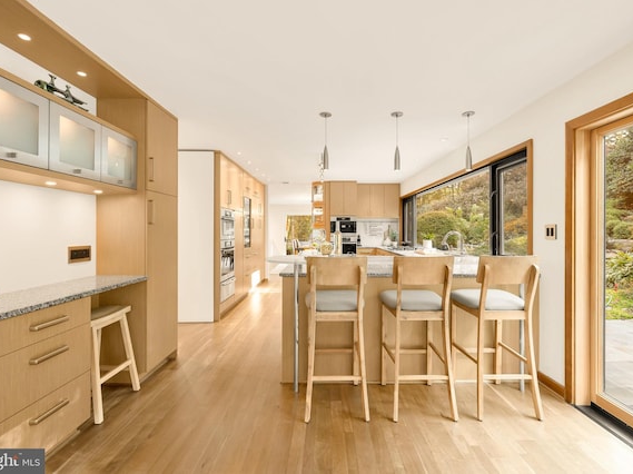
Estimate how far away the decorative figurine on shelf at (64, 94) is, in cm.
218.3
